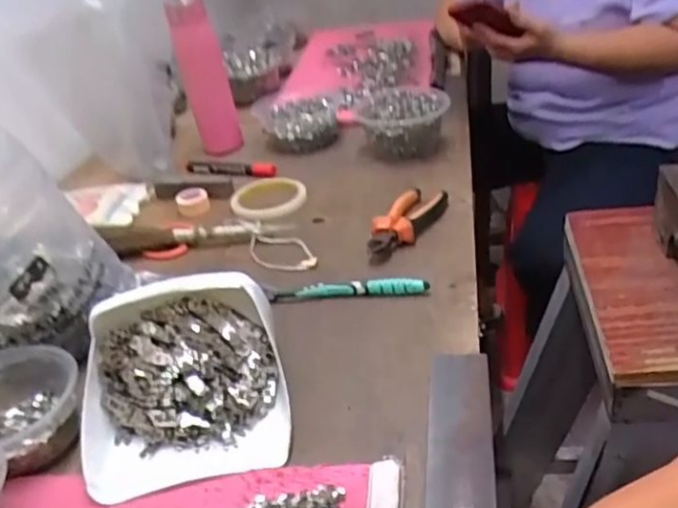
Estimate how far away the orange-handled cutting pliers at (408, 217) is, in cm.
76.4
